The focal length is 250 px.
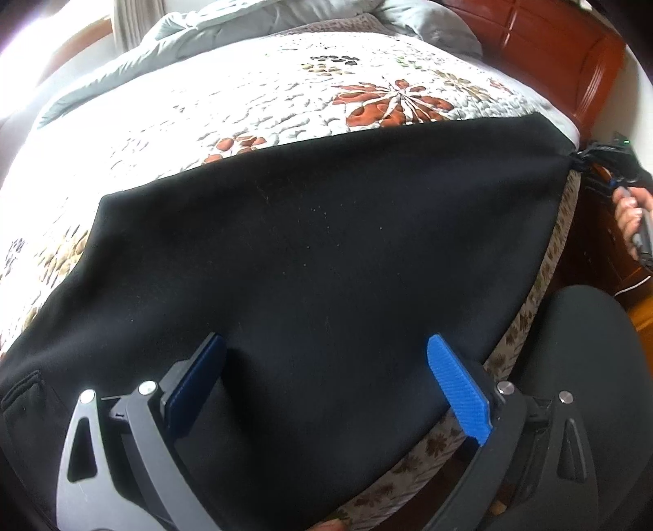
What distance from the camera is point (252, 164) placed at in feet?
0.469

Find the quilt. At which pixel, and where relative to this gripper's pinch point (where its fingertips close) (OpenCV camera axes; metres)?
[253, 93], offset (-0.090, -0.244, 0.107)

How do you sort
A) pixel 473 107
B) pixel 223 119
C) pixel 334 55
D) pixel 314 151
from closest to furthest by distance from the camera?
pixel 314 151
pixel 223 119
pixel 473 107
pixel 334 55

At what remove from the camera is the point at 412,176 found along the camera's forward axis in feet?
0.506

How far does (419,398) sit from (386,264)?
2.70 inches

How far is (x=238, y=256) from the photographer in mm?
124

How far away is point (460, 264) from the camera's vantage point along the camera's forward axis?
0.129 meters

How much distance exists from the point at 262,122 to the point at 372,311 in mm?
195

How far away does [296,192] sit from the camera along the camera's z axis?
143 mm

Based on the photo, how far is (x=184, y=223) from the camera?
0.128 m

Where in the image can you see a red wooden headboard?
(562, 57)

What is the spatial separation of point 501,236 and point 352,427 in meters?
0.148

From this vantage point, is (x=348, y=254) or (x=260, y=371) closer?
(x=260, y=371)

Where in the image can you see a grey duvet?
[229, 24]

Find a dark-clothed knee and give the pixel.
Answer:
[578,388]

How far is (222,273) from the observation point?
12.0cm

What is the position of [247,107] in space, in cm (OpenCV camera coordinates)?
(-8.6, -17.1, 21.7)

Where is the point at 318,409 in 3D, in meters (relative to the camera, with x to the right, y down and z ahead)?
(-0.004, 0.060, 0.095)

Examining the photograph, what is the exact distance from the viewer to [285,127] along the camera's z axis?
0.641ft

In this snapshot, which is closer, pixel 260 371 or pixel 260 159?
pixel 260 371

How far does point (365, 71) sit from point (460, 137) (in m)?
0.218
